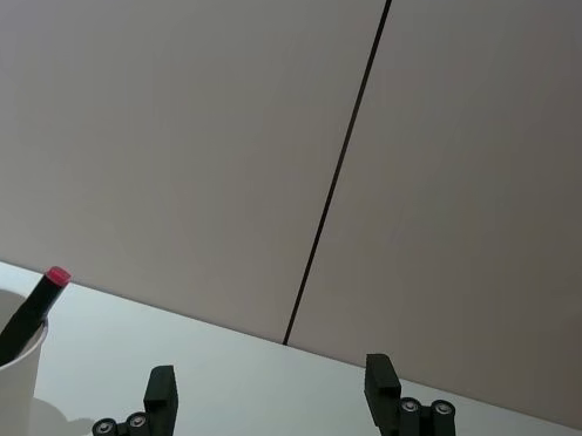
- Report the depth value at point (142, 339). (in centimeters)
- about 43.7 cm
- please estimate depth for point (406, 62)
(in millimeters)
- about 364 mm
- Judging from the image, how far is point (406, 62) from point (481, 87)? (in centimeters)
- about 5.9 cm
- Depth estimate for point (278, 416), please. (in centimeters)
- about 39.4 cm
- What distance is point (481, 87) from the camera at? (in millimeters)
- about 362 mm
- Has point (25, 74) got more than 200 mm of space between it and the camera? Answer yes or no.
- yes
